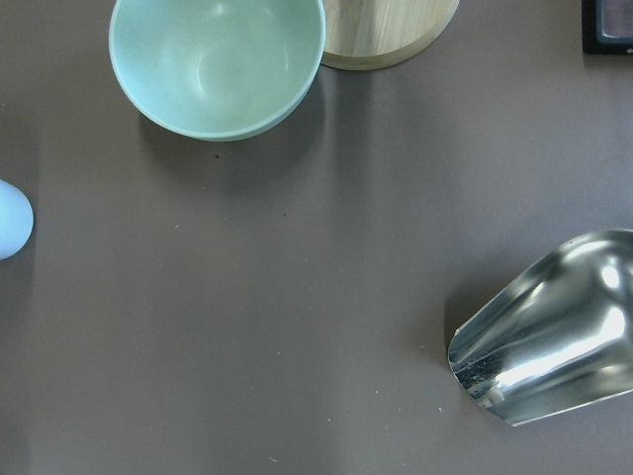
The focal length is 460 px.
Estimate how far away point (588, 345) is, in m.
0.290
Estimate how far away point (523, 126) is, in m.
0.326
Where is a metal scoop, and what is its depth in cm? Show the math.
Location: (553, 327)
Endpoints: (531, 266), (575, 409)
Span in the image = √((575 - 531)² + (409 - 266)²) = 150 px
Physical span ≈ 9.8 cm
Depth = focal length · physical span / span in the image = 460 · 9.8 / 150 = 30.1 cm
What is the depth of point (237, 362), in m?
0.322
